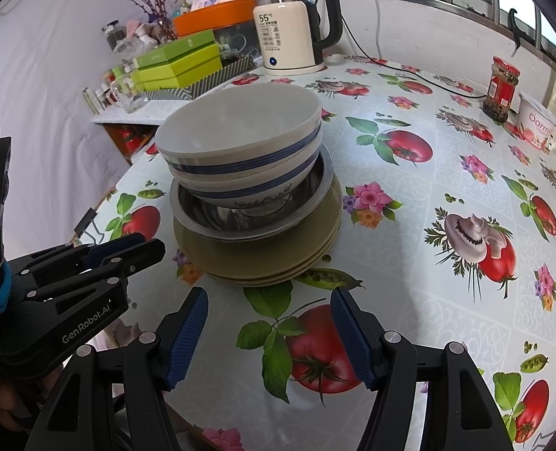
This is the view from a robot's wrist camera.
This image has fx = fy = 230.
Comparing the point at (158, 110) with the point at (209, 253), the object at greater depth is the point at (158, 110).
The real-world distance between the flowered tablecloth @ (439, 208) and the steel basin @ (253, 215) is approximately 18 cm.
From the viewpoint of this photo, the flowered tablecloth @ (439, 208) is 20 cm away.
Along the camera's viewing axis, the steel basin @ (253, 215) is 17 cm out.
The point at (392, 90) appears at a camera distance of 35 cm.
In the comparison between the point at (311, 422) and the point at (288, 50), the closer to the camera is the point at (311, 422).
The photo places the point at (108, 297) at a depth of 8 cm.
